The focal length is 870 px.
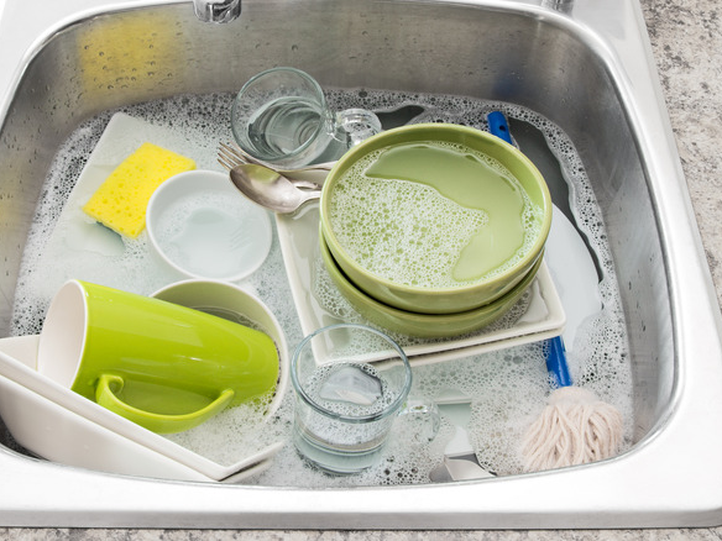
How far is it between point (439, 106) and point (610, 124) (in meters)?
0.20

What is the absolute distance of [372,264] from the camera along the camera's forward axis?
740 millimetres

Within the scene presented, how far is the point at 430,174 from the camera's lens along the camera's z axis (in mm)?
784

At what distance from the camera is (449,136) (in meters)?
0.79

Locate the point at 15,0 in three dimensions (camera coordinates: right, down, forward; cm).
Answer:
(-38, -29, 92)

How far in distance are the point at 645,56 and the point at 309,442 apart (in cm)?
54

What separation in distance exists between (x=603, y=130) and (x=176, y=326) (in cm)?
52

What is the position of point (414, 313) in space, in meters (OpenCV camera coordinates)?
(0.04, 0.04, 0.73)

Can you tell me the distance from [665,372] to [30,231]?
0.63 meters

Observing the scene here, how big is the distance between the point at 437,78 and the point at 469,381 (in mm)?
382

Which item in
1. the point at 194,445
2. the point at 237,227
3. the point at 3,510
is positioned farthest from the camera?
the point at 237,227

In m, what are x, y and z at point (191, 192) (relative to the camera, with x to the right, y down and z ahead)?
(-0.18, -0.08, 0.89)

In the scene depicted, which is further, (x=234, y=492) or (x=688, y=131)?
(x=688, y=131)

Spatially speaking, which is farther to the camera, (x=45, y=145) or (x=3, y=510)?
(x=45, y=145)

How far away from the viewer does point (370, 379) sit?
2.49 ft

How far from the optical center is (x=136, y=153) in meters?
0.91

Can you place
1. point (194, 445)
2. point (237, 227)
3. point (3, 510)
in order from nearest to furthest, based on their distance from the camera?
1. point (3, 510)
2. point (194, 445)
3. point (237, 227)

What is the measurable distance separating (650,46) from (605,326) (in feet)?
1.03

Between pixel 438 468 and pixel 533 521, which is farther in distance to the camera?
pixel 438 468

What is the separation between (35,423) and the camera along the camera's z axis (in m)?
0.68

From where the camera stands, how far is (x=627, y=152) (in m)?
0.90

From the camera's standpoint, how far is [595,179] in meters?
0.96

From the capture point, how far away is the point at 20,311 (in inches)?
32.8
